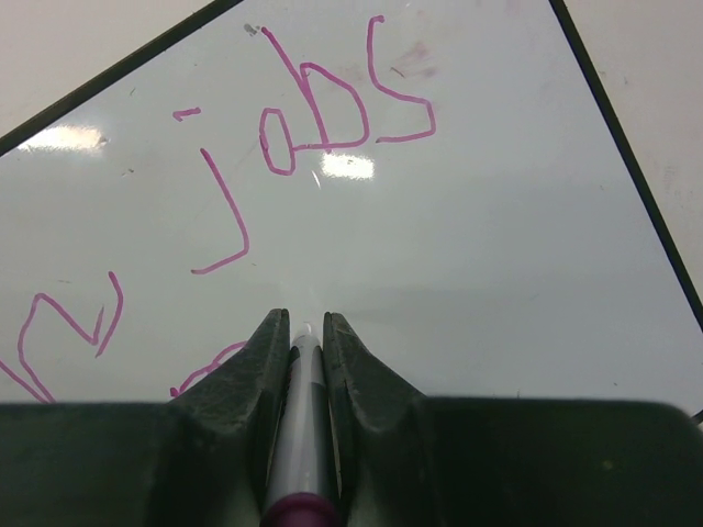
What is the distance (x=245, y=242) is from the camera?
200 mm

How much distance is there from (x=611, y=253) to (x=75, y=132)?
0.798 ft

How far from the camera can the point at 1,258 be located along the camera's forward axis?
0.596 ft

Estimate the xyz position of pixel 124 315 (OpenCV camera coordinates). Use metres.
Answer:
(-0.096, 0.022, 0.195)

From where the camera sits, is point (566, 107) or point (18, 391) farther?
point (566, 107)

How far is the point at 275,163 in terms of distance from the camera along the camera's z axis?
7.76 inches

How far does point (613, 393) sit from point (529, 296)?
0.070 metres

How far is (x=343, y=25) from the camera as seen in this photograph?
0.639 feet

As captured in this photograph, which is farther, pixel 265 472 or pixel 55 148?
pixel 55 148

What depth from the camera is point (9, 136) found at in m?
0.175

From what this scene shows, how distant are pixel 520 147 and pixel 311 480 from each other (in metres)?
0.186

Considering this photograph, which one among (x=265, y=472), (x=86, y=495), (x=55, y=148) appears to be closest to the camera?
(x=86, y=495)

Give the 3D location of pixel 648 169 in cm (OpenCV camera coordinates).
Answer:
(20.1, -6.4, 33.7)

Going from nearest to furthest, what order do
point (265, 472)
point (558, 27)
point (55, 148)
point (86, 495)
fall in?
1. point (86, 495)
2. point (265, 472)
3. point (55, 148)
4. point (558, 27)

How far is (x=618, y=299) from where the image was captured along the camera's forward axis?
0.239m

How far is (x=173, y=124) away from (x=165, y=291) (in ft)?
0.227

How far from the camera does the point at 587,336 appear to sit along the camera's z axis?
238mm

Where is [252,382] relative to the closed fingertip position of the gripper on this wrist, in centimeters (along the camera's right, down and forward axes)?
(-0.4, 0.4, -6.2)

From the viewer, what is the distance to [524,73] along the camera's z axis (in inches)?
8.38

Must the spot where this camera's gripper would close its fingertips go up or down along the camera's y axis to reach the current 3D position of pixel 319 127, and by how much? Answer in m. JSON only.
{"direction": "up", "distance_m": 0.075}

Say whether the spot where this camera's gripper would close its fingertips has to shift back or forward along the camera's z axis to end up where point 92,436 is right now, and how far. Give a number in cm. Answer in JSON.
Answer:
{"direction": "back", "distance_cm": 11.8}

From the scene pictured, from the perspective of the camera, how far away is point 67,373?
0.638 ft

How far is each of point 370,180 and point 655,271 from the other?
14.9cm

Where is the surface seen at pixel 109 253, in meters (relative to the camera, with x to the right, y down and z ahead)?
(-0.100, -0.004, 0.190)

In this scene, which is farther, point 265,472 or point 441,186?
point 441,186

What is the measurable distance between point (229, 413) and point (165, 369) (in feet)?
0.482

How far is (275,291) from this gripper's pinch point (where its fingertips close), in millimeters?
60
